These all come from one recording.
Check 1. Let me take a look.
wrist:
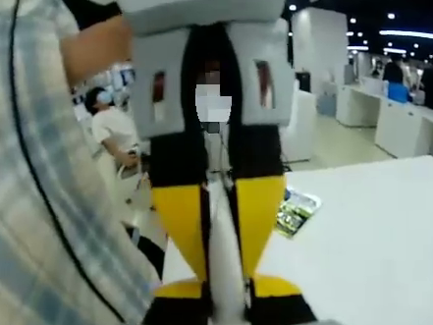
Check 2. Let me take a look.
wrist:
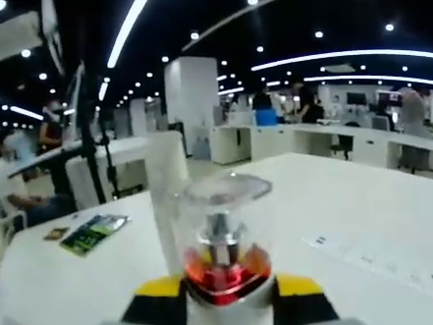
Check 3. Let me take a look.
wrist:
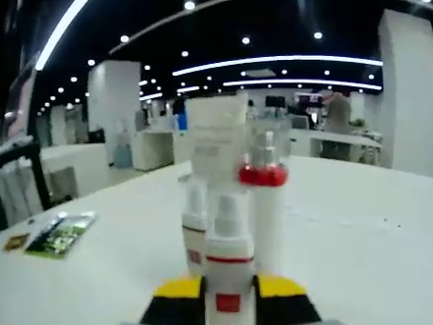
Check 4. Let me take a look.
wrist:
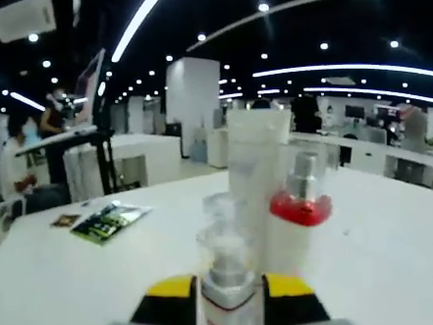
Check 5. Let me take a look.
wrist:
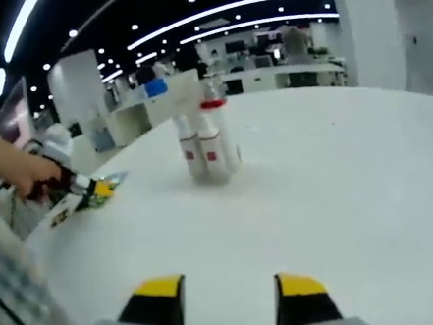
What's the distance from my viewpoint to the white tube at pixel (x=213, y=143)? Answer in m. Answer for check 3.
roughly 0.18 m
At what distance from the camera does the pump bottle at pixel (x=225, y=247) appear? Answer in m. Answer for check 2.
roughly 0.07 m
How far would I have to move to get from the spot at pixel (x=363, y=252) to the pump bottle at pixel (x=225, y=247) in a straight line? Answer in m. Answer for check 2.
roughly 0.27 m
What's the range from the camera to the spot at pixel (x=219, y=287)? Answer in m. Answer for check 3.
roughly 0.10 m
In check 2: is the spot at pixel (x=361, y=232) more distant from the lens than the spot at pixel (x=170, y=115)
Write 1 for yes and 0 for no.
0
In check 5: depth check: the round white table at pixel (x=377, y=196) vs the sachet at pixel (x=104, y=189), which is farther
the sachet
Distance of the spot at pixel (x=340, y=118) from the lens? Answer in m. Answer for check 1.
roughly 3.19 m
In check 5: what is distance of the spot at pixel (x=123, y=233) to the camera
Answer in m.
roughly 0.28 m
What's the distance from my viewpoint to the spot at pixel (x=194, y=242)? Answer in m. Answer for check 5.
roughly 0.23 m
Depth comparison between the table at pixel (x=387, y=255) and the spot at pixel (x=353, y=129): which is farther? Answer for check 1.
the spot at pixel (x=353, y=129)
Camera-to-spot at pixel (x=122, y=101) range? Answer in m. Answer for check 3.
roughly 4.22 m
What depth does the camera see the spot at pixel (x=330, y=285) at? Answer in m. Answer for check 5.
roughly 0.14 m
